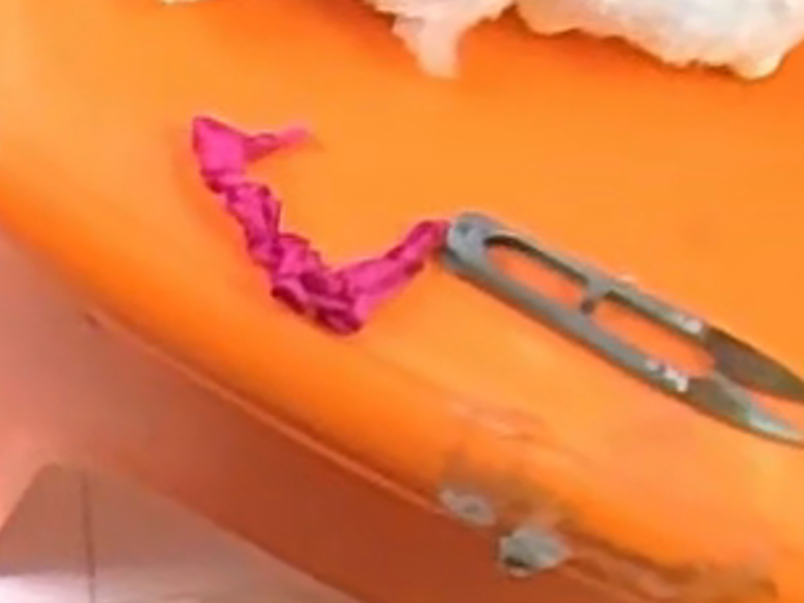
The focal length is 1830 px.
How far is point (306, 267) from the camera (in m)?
0.464
